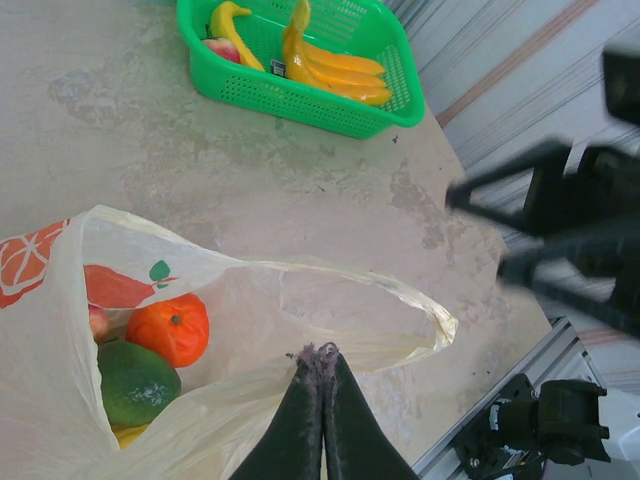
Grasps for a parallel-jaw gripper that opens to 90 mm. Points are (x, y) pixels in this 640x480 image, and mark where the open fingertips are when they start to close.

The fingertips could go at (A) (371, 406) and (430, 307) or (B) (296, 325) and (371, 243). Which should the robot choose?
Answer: A

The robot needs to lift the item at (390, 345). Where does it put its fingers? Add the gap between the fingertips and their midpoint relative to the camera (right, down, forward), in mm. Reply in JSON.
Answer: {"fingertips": [[374, 406], [414, 289]], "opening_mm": 88, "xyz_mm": [52, 68, 253]}

